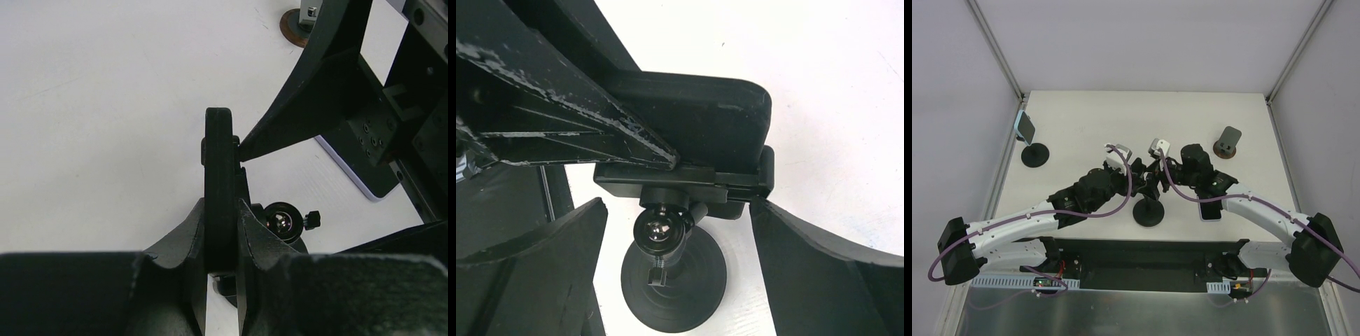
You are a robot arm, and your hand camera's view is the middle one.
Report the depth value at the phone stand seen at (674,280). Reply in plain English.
I'd say 28.5 centimeters.
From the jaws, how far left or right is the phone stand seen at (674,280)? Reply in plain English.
Something like 0.6 centimeters left.
